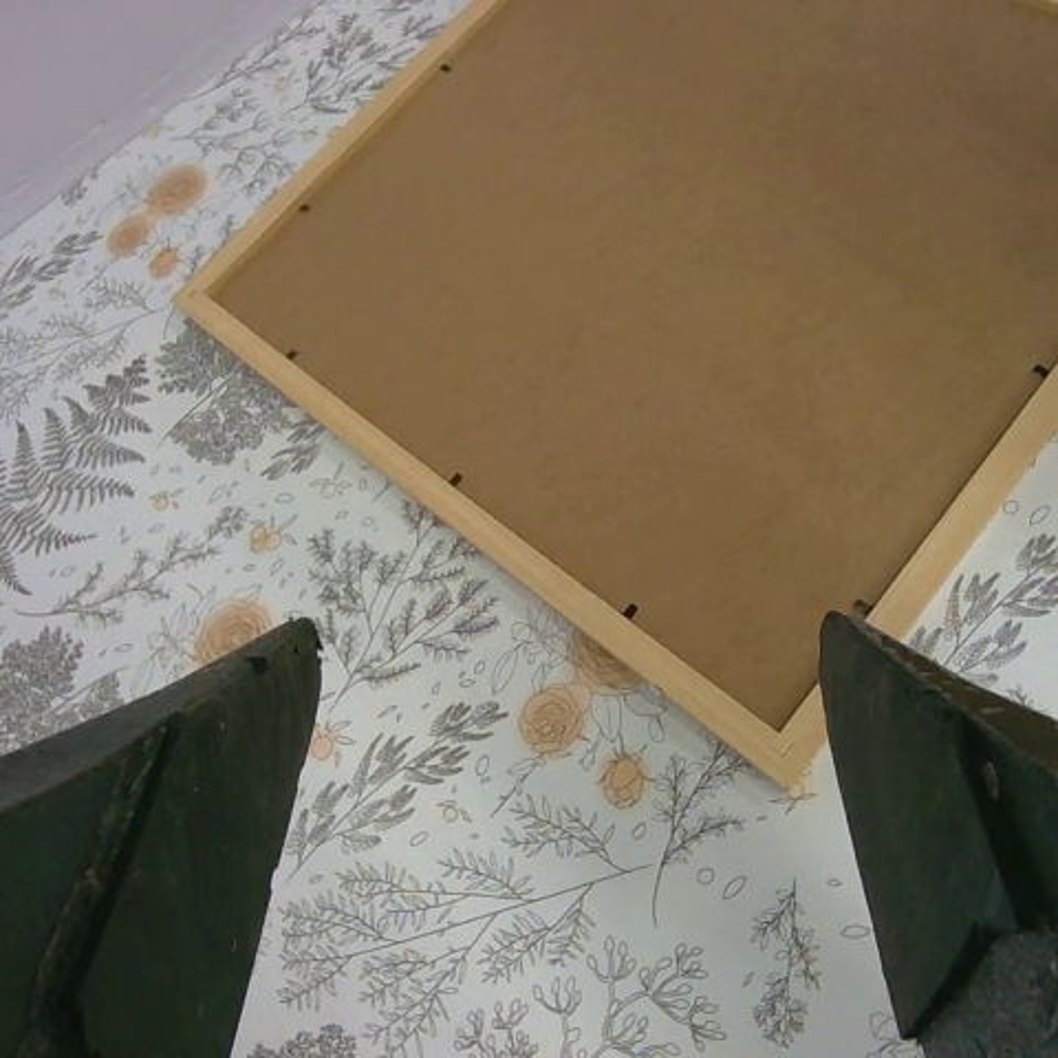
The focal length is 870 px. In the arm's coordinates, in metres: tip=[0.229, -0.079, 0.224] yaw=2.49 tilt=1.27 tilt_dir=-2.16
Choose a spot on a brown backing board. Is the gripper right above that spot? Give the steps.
Brown backing board: at (713, 281)
Spot straight below the gripper: (688, 787)
Offset right in the picture ≈ 0.026 m
Offset up in the picture ≈ 0.235 m
Picture right, in the arm's axes = (cos(yaw), sin(yaw)) = (cos(2.49), sin(2.49)) = (-0.795, 0.606)
Picture up, in the arm's axes = (-sin(yaw), cos(yaw)) = (-0.606, -0.795)
Move = offset right × picture right + offset up × picture up = 0.026 × (-0.795, 0.606) + 0.235 × (-0.606, -0.795) = (-0.163, -0.171) m
New position = tip + move = (0.229, -0.079) + (-0.163, -0.171) = (0.066, -0.250) m
Distance to move = √((-0.163)² + (-0.171)²) = 0.236 m
Lined up (within 0.02 m)? 0.236 ≥ 0.02, so no
